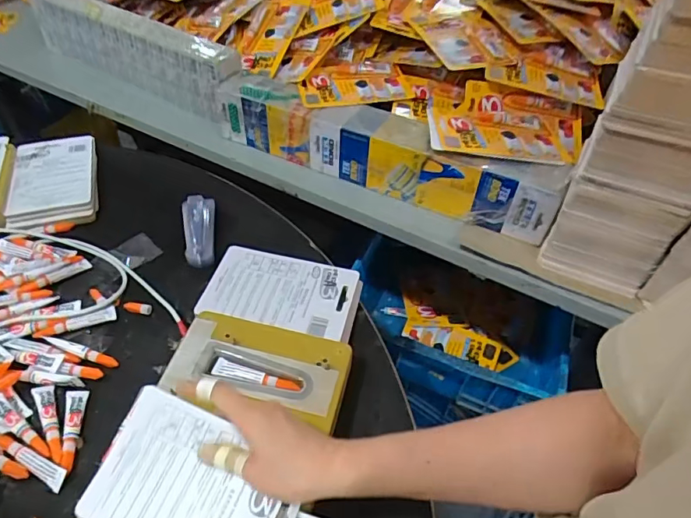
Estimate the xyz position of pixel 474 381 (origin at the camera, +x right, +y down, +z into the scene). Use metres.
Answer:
(0.202, 0.195, 0.805)

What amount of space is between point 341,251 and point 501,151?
522 mm

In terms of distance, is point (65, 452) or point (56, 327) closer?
point (65, 452)

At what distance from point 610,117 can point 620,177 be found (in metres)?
0.075

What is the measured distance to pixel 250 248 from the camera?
0.625m

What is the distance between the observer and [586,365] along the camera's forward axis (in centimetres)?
79.7

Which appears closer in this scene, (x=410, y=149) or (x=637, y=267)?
(x=637, y=267)

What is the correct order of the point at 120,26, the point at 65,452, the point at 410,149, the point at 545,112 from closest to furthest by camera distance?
the point at 65,452 → the point at 410,149 → the point at 545,112 → the point at 120,26

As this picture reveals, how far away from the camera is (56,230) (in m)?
0.664

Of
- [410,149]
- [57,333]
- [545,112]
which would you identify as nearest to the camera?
[57,333]

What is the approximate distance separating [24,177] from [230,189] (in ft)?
1.022

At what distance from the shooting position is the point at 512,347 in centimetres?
95.5

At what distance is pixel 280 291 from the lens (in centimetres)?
57.7

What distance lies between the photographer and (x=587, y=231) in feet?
2.024

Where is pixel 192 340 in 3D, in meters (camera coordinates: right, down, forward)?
(-0.161, 0.085, 0.503)

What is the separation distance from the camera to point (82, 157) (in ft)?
2.453

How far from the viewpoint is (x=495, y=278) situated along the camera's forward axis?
0.669 m

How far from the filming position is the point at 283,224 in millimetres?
696

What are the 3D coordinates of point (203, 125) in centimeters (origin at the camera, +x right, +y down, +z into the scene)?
(-26.3, -24.8, 89.3)

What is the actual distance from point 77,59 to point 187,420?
0.918 meters

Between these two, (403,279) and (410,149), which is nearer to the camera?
(410,149)

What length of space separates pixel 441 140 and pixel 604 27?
1.384 ft

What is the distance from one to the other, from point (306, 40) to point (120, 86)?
0.390 m
